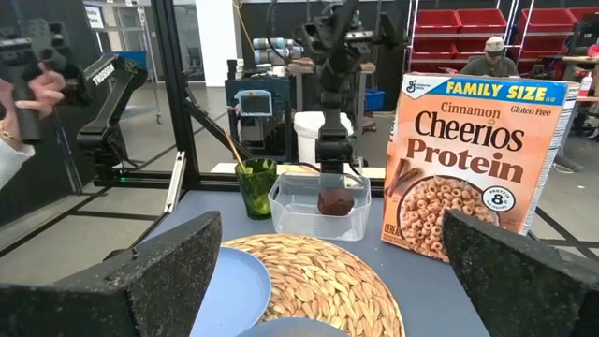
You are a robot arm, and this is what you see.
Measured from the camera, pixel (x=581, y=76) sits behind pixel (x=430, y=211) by two hundred twenty centimetres.
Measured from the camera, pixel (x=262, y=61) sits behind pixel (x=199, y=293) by two hundred sixty-nine centimetres.
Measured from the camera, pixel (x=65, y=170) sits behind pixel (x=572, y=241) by seventy-one centimetres.
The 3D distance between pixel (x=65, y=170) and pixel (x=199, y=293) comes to three hundred fifteen centimetres.
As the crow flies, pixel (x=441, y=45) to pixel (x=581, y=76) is one hundred forty-seven centimetres.
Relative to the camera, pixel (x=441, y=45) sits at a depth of three hundred seventy-three centimetres.
